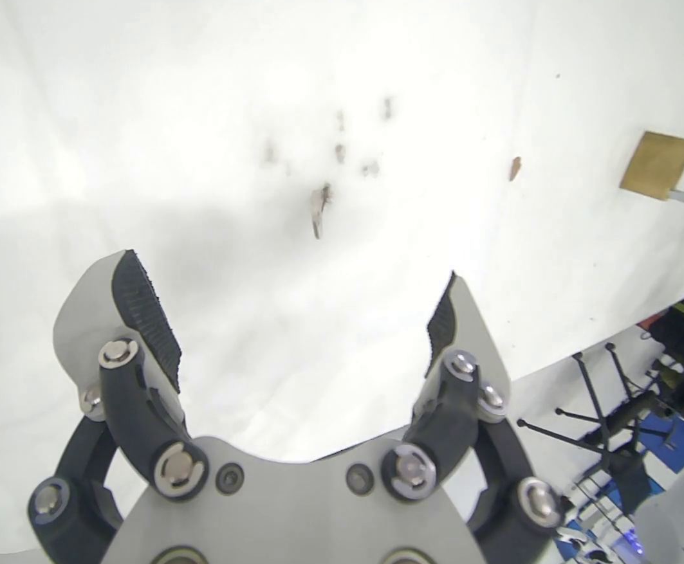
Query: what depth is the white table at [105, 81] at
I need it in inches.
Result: 3.4 inches
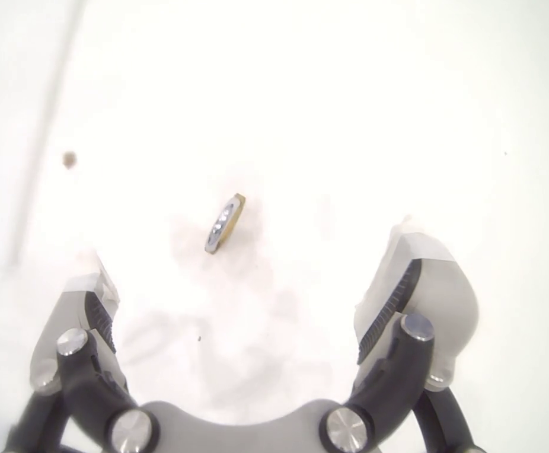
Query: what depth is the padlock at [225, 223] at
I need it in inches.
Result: 8.8 inches
